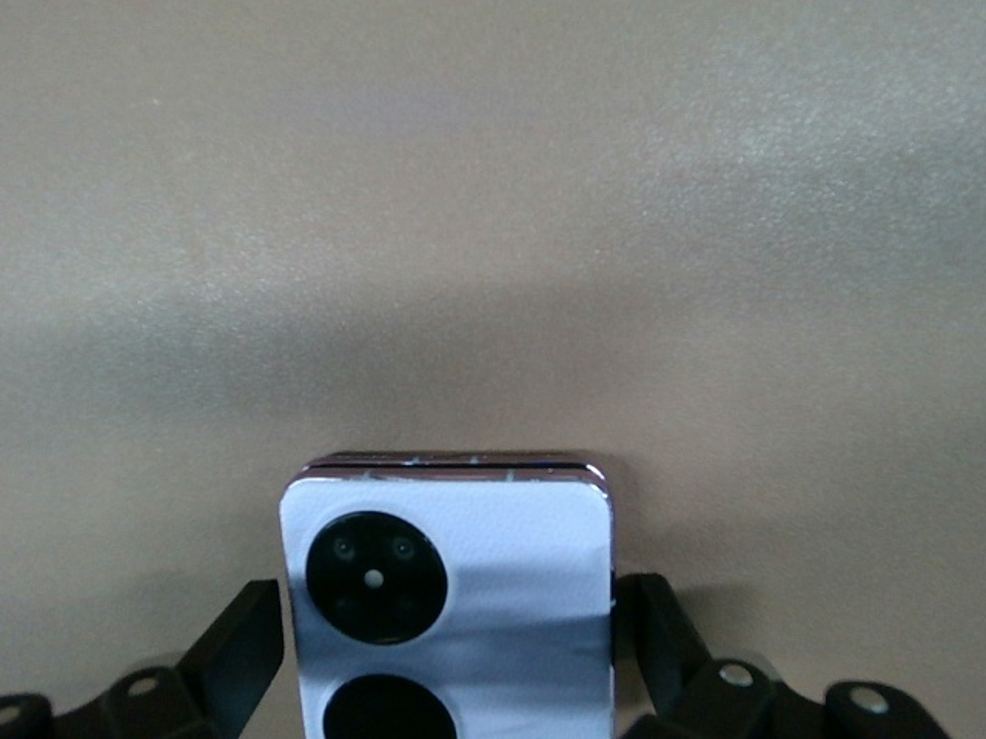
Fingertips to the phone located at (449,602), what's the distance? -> 38 mm
